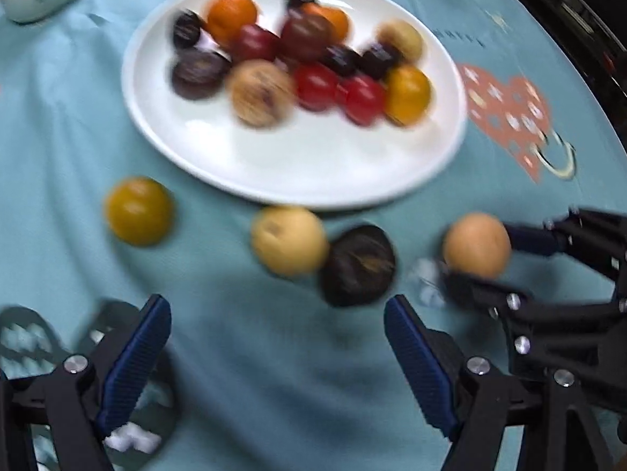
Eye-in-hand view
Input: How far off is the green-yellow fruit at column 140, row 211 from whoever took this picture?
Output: I'd say 165mm.
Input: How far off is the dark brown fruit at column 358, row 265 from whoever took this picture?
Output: I'd say 171mm.
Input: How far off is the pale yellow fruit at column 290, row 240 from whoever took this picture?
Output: I'd say 163mm.
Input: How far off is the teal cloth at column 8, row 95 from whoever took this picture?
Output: I'd say 227mm.
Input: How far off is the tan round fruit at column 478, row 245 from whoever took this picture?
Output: I'd say 159mm.
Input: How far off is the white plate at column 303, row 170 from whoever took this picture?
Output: I'd say 208mm.
